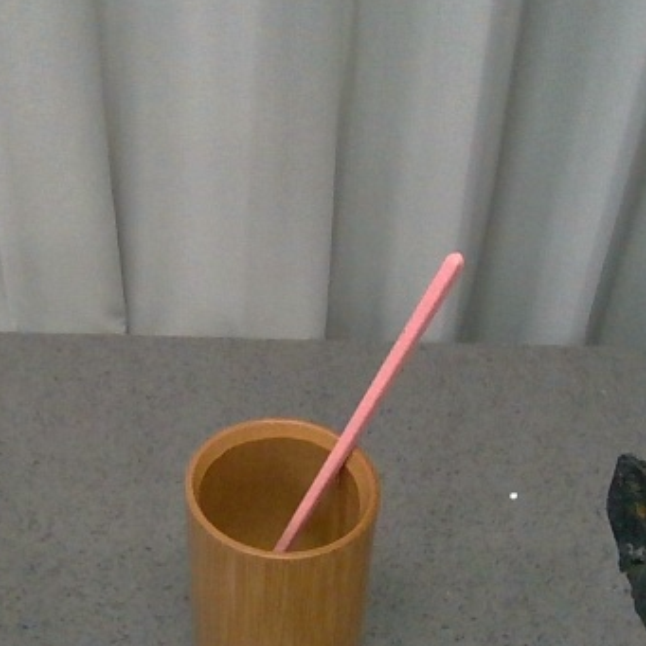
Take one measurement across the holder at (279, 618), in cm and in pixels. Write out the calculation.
Actual size ~ 7.2 cm
Opposite edges: (192, 581), (366, 581)
Size in pixels = 366 - 192 = 174 px
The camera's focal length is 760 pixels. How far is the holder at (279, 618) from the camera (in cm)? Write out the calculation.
Depth = focal length * actual size / size in pixels = 760 * 7.2 / 174 = 31.4 cm
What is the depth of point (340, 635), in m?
0.316
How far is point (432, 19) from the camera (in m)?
0.531
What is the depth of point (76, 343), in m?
0.633
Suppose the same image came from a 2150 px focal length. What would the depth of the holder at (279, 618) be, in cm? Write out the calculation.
Depth = focal length * actual size / size in pixels = 2150 * 7.2 / 174 = 89.0 cm
